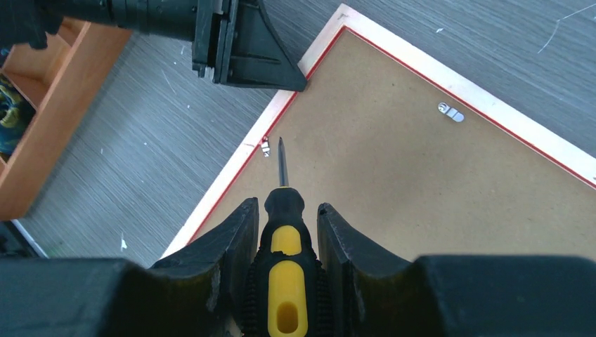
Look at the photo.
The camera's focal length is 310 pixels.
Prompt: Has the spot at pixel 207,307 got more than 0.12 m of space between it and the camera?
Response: no

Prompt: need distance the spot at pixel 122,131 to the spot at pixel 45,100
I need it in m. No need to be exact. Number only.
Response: 0.09

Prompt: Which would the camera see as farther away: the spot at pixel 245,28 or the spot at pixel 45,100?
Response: spot at pixel 45,100

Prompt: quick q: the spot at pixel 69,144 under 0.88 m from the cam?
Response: yes

